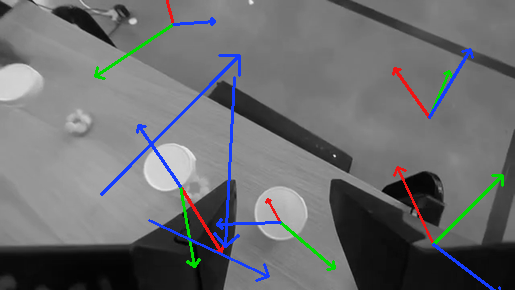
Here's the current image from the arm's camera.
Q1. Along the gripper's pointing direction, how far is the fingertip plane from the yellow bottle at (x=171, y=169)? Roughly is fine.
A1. 3 cm

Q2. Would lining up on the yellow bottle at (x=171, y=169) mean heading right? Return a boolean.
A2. false

